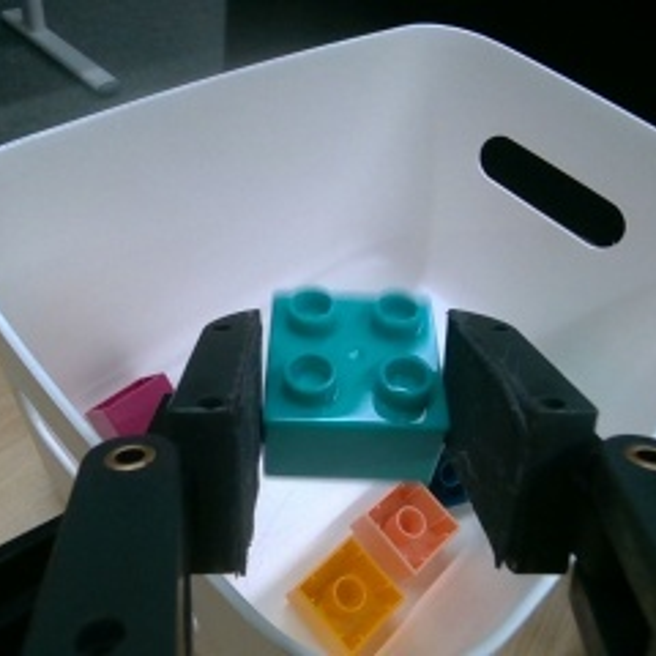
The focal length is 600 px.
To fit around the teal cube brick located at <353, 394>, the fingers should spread 3cm.
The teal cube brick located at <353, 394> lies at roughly 9cm from the camera.
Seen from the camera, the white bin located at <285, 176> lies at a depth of 28cm.
